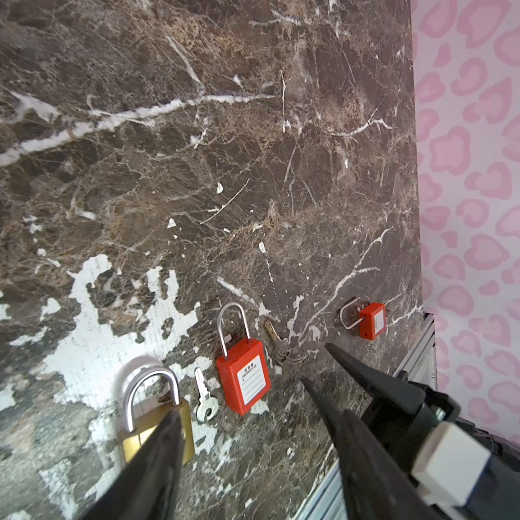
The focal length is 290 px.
1. Moving the silver shackle located at (x=233, y=304) and the red padlock located at (x=372, y=315) only sideways so that one eclipses the other as seen from the camera, which does the eclipsing, the red padlock located at (x=372, y=315) or the silver shackle located at (x=233, y=304)?
the silver shackle
2. After a quarter turn clockwise of the image, which of the small silver key located at (x=207, y=408) or the red padlock located at (x=372, y=315) lies closer to the left edge?
the small silver key
3. In Hebrew reading order, which of the red padlock located at (x=372, y=315) or the silver shackle located at (x=233, y=304) would be read last?
the silver shackle
4. If the arm must stay on the far side of the silver shackle located at (x=233, y=304) from the red padlock located at (x=372, y=315), which side of the silver shackle located at (x=233, y=304) should it be on, right or left?
left
5. Using a depth slice that isolates whichever of the silver shackle located at (x=233, y=304) and the red padlock located at (x=372, y=315) is nearer, would the slice contain the red padlock located at (x=372, y=315)?
no
